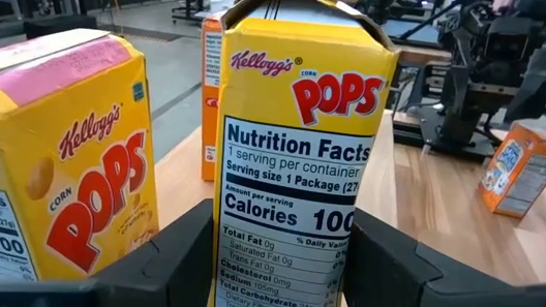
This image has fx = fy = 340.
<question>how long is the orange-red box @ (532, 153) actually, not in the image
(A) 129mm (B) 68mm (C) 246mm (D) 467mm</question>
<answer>A</answer>
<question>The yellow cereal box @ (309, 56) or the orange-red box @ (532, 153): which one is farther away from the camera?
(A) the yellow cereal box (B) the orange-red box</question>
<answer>B</answer>
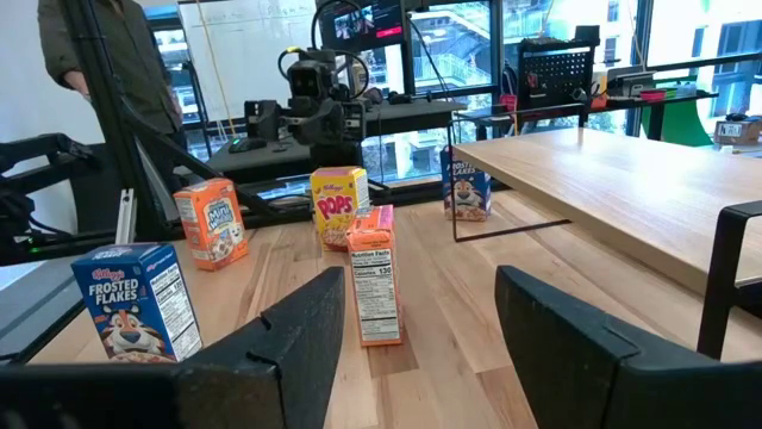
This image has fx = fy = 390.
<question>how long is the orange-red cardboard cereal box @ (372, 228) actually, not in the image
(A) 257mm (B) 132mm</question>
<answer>B</answer>
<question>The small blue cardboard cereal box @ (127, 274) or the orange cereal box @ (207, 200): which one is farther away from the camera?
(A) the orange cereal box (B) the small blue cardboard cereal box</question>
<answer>A</answer>
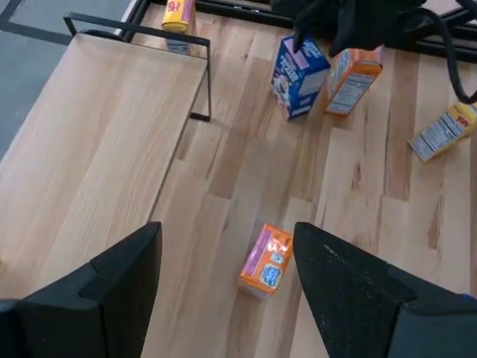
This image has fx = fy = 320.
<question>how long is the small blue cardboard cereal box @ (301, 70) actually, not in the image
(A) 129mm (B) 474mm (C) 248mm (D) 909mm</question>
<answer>A</answer>
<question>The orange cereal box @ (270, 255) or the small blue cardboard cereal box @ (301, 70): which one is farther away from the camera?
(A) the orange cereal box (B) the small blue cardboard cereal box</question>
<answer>B</answer>
